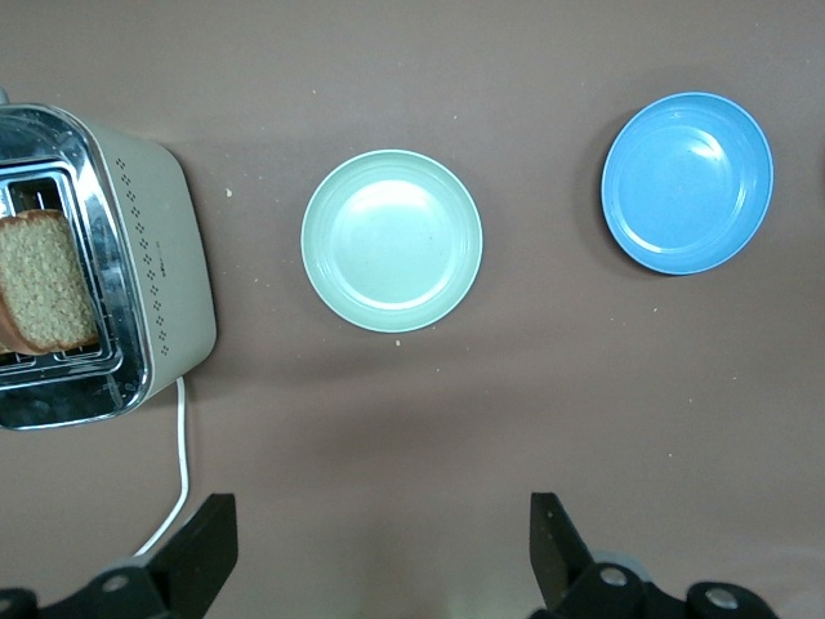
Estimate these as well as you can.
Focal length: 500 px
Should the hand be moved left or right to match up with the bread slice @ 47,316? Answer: Left
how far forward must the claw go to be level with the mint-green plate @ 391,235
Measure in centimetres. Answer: About 41.4 cm
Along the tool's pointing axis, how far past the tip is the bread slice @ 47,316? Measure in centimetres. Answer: About 20.8 cm
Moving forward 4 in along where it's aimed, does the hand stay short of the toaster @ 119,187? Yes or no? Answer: Yes
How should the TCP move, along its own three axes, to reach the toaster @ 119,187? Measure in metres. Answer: Left by 0.227 m, up by 0.143 m and forward by 0.243 m
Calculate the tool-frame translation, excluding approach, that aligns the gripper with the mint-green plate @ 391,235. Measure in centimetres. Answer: Left by 1.9 cm and up by 11.7 cm
